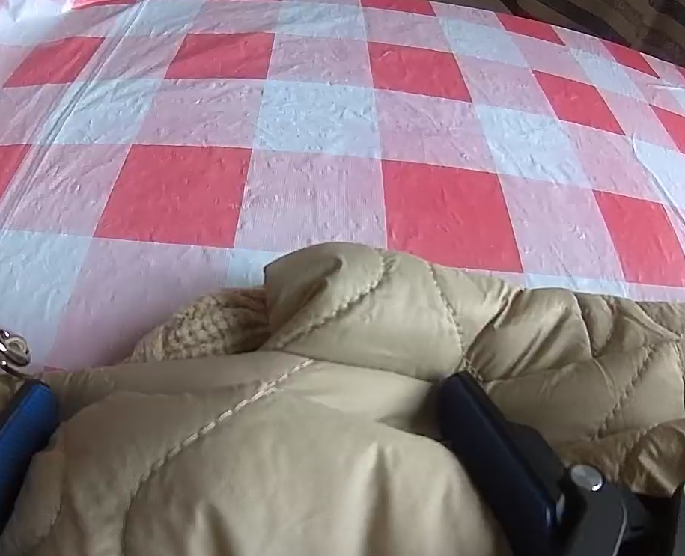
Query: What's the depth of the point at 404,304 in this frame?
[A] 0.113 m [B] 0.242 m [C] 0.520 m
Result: [A]
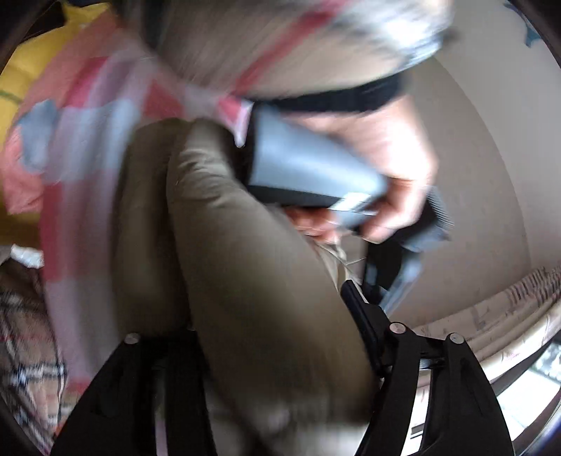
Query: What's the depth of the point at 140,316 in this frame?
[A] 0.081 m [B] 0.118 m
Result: [A]
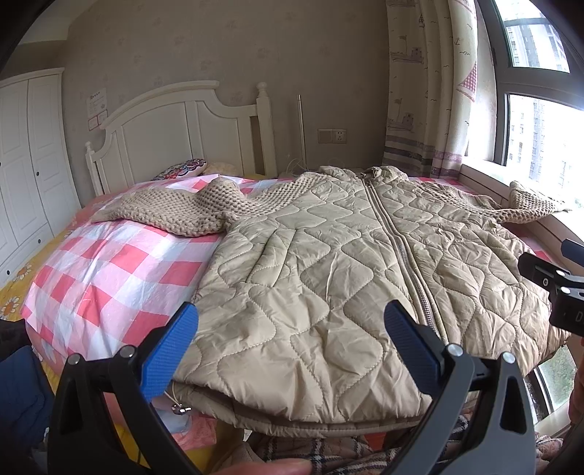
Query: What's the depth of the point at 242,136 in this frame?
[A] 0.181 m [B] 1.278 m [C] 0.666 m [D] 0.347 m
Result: [B]
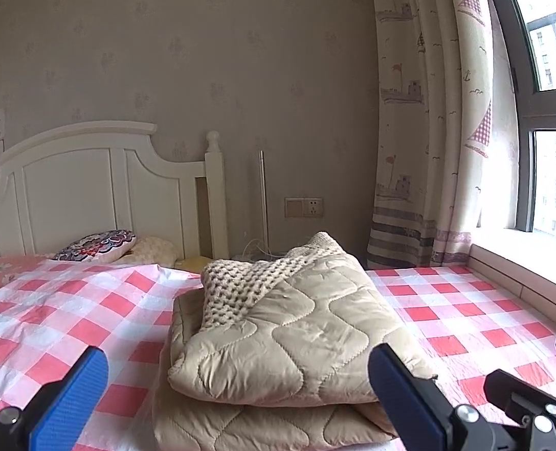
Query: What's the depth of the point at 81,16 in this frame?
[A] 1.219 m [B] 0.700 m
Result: [A]
